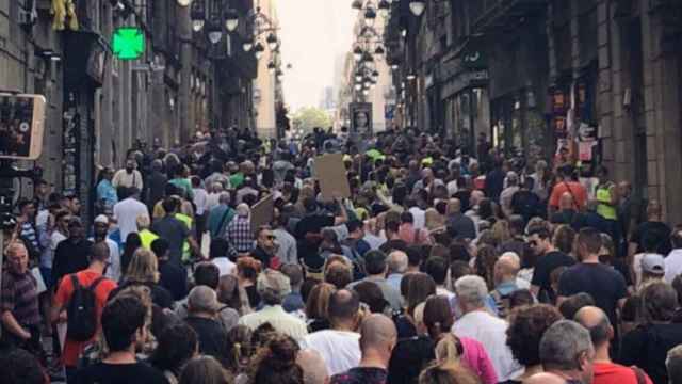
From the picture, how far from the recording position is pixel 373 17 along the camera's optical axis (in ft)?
227

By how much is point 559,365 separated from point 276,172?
33446mm

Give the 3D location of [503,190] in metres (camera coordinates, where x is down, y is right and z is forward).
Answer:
(-0.03, 2.59, 32.44)

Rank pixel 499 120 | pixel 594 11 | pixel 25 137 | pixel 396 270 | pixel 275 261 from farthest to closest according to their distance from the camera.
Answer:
1. pixel 499 120
2. pixel 594 11
3. pixel 275 261
4. pixel 396 270
5. pixel 25 137

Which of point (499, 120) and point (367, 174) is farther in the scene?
point (499, 120)

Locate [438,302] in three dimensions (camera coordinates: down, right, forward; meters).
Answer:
(0.66, 0.59, 12.23)

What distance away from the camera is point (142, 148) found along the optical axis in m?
46.4

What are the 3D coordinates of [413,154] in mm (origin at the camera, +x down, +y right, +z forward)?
(-888, 1714, 47720)

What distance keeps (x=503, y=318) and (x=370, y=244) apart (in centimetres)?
711

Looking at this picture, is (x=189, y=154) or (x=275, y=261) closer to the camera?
(x=275, y=261)

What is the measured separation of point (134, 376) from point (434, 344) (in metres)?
2.02

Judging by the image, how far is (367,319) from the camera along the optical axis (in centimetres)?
1134

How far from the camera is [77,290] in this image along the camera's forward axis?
49.5 ft

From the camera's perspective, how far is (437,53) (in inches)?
3107

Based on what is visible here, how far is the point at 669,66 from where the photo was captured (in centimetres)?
3222

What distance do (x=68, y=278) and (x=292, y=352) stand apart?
6.68 m

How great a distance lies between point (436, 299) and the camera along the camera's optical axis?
40.3 ft

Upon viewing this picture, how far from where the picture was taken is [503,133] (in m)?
57.6

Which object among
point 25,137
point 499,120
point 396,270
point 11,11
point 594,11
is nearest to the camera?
point 25,137

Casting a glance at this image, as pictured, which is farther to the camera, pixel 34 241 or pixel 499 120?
pixel 499 120

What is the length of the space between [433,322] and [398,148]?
3791 centimetres

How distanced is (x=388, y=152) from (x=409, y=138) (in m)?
6.53

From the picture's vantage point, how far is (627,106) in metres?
35.6
